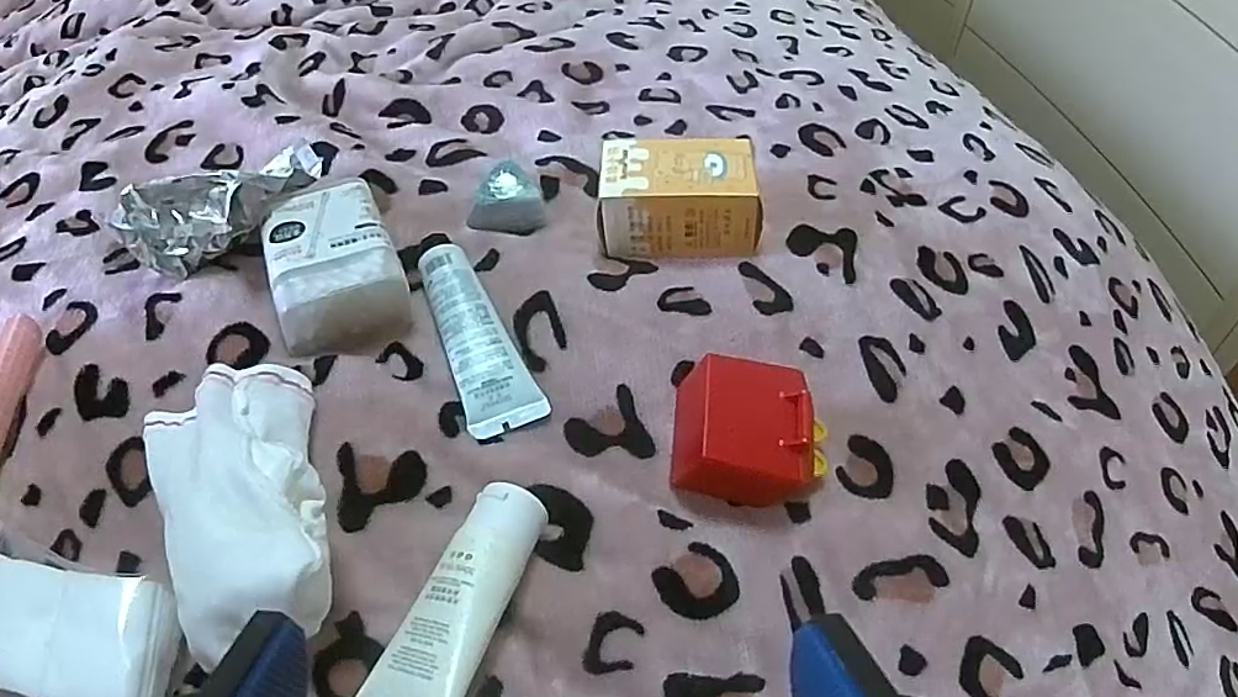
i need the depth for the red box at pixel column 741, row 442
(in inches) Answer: 11.7 inches.
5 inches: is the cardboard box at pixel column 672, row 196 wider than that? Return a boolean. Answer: False
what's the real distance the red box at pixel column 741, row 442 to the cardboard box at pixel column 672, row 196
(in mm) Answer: 132 millimetres.
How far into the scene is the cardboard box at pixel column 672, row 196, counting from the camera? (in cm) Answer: 35.7 centimetres.
